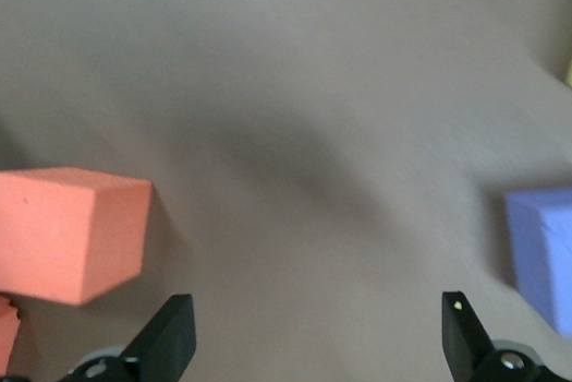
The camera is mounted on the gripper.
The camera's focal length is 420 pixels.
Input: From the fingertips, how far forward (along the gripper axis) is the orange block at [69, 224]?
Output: 55 mm
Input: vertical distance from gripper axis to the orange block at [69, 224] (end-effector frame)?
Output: 12 mm up
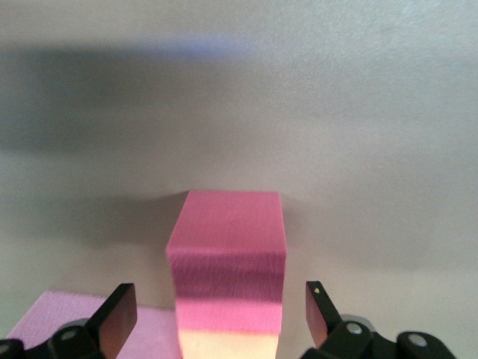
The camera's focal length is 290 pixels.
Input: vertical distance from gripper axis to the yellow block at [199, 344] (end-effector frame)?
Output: 37 mm down
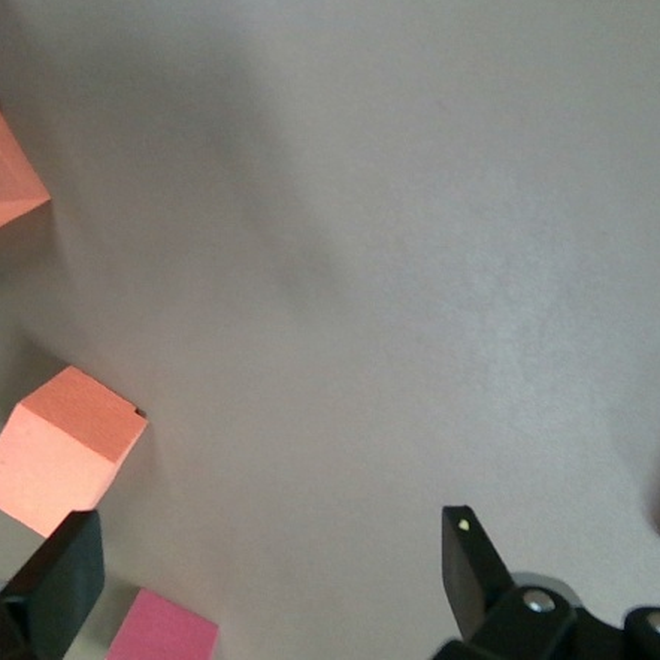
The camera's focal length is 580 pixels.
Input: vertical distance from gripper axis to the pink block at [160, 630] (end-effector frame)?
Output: 165 mm down
